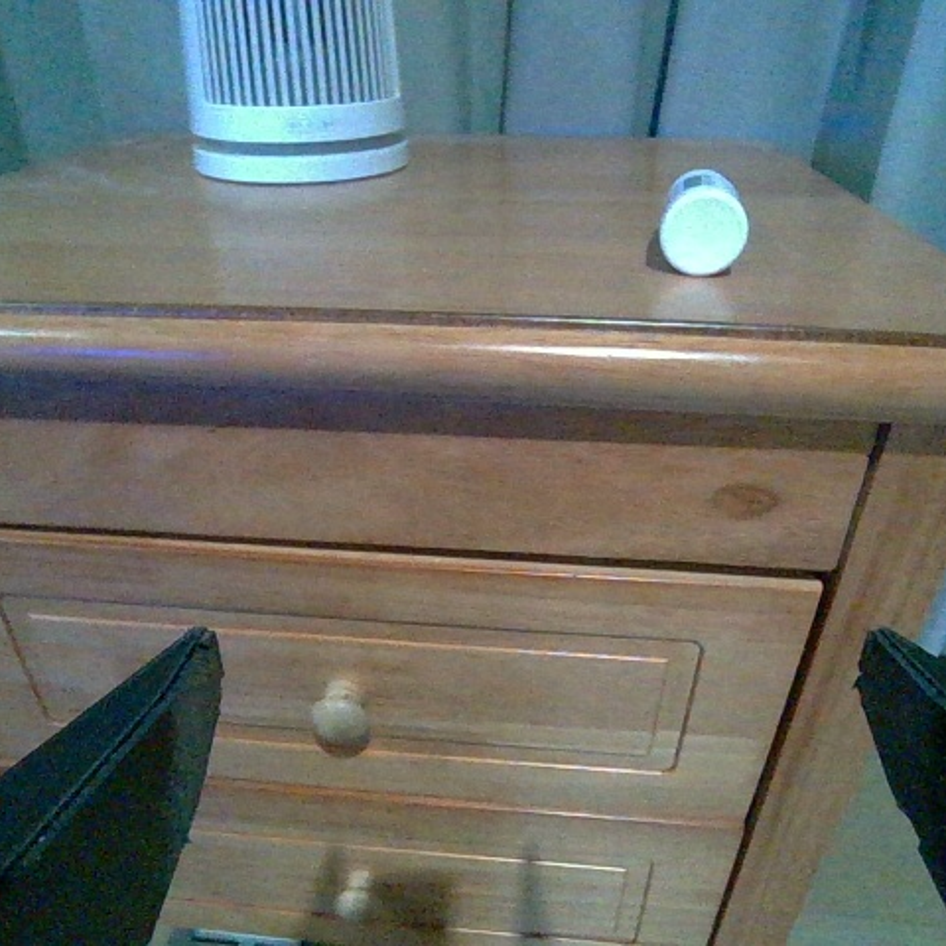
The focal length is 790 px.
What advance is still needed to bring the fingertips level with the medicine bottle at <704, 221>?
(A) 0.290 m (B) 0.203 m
B

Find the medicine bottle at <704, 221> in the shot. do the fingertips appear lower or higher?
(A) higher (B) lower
B

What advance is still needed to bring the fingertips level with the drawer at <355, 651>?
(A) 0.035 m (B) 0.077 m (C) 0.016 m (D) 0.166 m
D

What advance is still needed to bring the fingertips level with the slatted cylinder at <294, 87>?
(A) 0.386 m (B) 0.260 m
A

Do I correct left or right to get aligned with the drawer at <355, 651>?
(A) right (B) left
B

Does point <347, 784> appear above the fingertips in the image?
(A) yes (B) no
B

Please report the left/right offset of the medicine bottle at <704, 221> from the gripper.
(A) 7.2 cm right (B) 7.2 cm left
A

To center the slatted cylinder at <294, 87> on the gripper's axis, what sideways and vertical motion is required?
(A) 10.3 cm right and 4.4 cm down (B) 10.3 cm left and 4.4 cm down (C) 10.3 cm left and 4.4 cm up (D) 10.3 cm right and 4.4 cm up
C

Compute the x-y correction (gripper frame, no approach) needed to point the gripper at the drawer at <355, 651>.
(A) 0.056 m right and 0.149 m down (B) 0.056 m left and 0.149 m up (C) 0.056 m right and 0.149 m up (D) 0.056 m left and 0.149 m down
D

